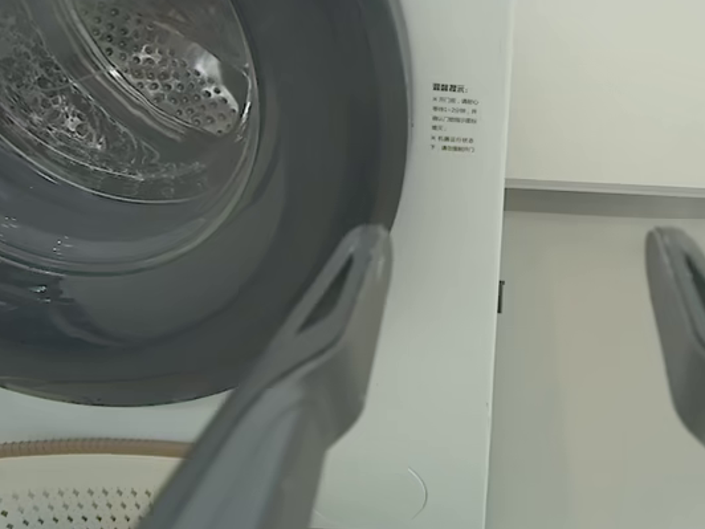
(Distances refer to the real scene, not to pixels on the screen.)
distance the spot at (583,90) and the spot at (408,145) Answer: 73.9 centimeters
distance the spot at (379,525) and the spot at (430,138) Answer: 38.2 centimeters
distance the spot at (25,399) and the spot at (240,239) Answer: 26.5 centimeters
